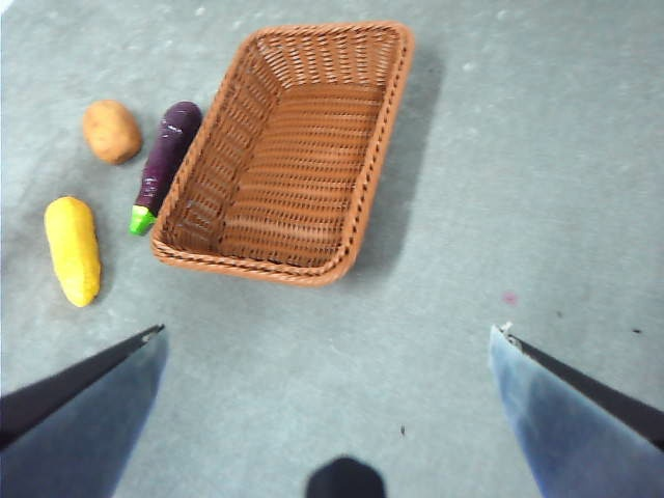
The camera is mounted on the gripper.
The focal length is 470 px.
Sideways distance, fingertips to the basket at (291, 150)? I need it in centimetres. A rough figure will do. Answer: 5cm to the left
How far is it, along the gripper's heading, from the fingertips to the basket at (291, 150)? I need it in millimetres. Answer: around 391mm
